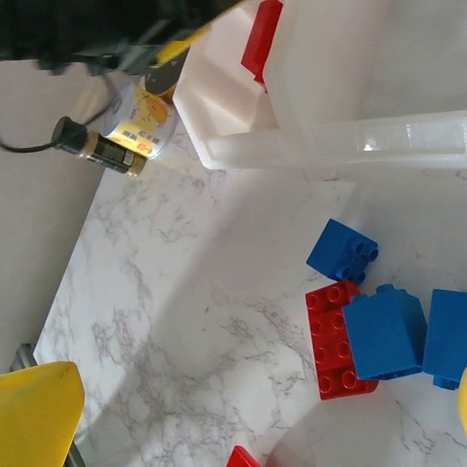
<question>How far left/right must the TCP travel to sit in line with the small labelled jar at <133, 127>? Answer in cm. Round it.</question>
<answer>Left 16 centimeters</answer>
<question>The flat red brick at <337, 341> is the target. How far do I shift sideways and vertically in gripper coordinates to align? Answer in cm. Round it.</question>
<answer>Right 4 centimeters; down 7 centimeters</answer>
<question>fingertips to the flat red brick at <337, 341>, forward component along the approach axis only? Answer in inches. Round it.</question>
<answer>4 inches</answer>
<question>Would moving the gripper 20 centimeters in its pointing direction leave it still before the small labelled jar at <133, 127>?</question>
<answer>Yes</answer>
